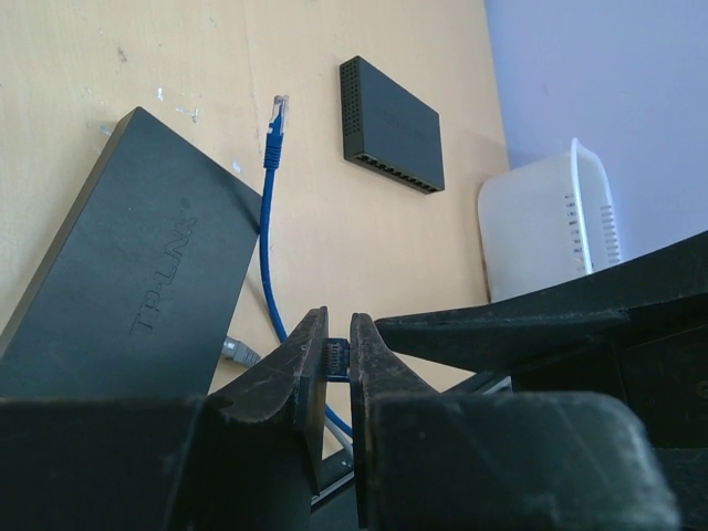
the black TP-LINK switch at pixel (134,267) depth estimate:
22 cm.
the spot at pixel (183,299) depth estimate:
24 cm.
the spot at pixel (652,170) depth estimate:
68 cm.
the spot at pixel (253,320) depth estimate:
31 cm.
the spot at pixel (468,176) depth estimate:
63 cm.
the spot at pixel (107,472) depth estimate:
3 cm.
